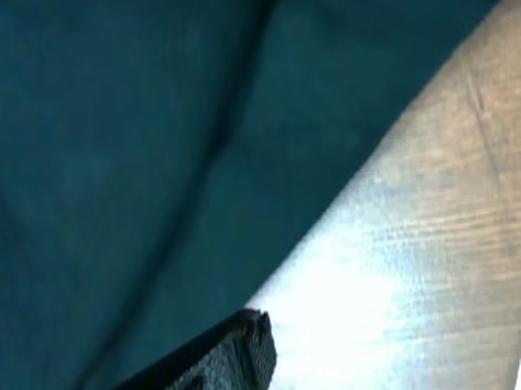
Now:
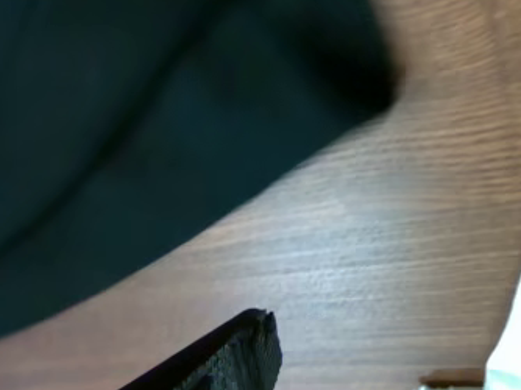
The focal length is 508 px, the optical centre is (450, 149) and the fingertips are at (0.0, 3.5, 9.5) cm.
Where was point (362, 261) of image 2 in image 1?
[374, 340]
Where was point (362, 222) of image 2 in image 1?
[372, 303]
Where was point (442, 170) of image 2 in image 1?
[443, 253]
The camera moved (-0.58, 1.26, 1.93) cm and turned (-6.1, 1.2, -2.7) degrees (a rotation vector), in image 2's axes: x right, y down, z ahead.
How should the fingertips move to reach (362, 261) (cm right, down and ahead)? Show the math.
Same point in image 1: (374, 340)
Lens distortion: small, but the parallax is too slight for a reliable depth
Depth by eye ≈ 22.6 cm
Right of the camera = (x - centre x) × depth / focal length = (362 - 450) × 22.6 / 508 = -3.9 cm
Down from the camera = (y - centre y) × depth / focal length = (261 - 149) × 22.6 / 508 = 5.0 cm
From the fingertips = (right, down, depth) - fingertips = (-3.9, 5.0, 22.6) - (0.0, 3.5, 9.5) = (-3.9, 1.5, 13.1) cm
If I closed now, would that point be between the fingertips? no
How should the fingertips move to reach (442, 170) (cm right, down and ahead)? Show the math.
Same point in image 1: (443, 253)
Lens distortion: small
Corrected for the turn = (443, 253) rotated by (6.1, -1.2, 2.7) degrees = (429, 197)
Parallax in y = 197 - 170 = 27 px
Pixels from centre = 197 - 149 = 48 px
Depth = (focal length × move down - pixels from centre × move ahead) / parallax = (508 × 1.26 - 48 × 1.93) / 27 = (640.08 - 92.64) / 27 = 547.44 / 27 = 20.3 cm
Right of the camera = (x - centre x) × depth / focal length = (442 - 450) × 20.3 / 508 = -0.3 cm
Down from the camera = (y - centre y) × depth / focal length = (170 - 149) × 20.3 / 508 = 0.8 cm
From the fingertips = (right, down, depth) - fingertips = (-0.3, 0.8, 20.3) - (0.0, 3.5, 9.5) = (-0.3, -2.7, 10.8) cm
If I closed now, would that point be between the fingertips? no
